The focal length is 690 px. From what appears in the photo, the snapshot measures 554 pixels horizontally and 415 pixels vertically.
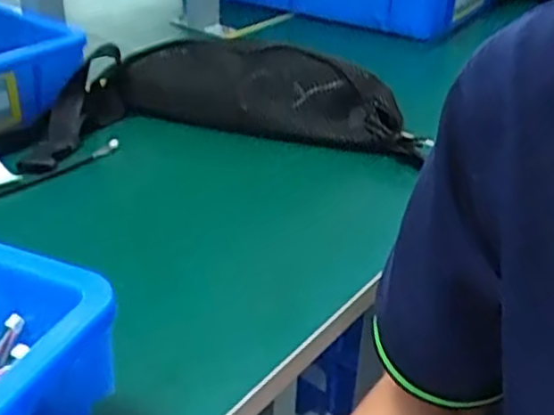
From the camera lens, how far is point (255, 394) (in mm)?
365

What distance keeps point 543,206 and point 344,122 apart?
333mm

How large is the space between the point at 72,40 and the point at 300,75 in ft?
0.743

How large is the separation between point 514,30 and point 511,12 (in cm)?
82.1

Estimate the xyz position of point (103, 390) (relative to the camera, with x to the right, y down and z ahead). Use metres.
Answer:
(-0.083, 0.088, 0.334)

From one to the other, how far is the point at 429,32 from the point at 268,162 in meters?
0.380

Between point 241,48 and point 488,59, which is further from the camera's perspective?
point 241,48

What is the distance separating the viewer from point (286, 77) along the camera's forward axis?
0.630 m

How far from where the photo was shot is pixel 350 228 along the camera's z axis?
608 millimetres

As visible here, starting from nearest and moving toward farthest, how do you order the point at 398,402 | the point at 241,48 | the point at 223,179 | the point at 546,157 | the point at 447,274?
the point at 546,157
the point at 447,274
the point at 398,402
the point at 223,179
the point at 241,48

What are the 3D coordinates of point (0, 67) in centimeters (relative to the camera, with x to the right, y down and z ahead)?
(-23.6, -12.0, 59.3)

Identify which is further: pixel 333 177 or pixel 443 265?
pixel 333 177

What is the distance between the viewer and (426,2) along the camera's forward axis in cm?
85.0

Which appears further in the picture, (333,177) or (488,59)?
(333,177)

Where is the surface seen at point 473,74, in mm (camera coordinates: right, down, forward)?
(86, -58, 301)

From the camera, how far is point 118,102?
667 millimetres

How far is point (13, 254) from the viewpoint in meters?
0.341

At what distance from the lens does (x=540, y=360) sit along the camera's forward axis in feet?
0.952

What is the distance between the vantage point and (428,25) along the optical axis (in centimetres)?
85.5

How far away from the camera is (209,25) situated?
0.877 metres

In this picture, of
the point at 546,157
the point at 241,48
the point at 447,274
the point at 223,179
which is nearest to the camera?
the point at 546,157

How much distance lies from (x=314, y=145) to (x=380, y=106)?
0.235 feet

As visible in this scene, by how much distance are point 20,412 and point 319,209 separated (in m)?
0.368
